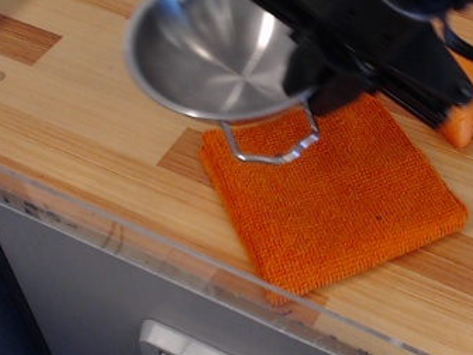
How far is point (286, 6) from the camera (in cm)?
34.7
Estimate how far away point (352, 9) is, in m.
0.315
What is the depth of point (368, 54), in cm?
33.0
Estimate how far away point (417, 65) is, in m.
0.336
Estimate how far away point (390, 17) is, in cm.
30.8
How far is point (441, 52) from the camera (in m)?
0.343
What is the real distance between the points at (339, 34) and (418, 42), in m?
0.034
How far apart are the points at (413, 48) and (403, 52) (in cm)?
0.5
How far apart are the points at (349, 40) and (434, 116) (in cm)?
5.3
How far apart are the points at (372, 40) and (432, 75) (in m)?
0.031
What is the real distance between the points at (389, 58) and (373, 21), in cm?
2.3
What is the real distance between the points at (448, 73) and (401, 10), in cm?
6.0
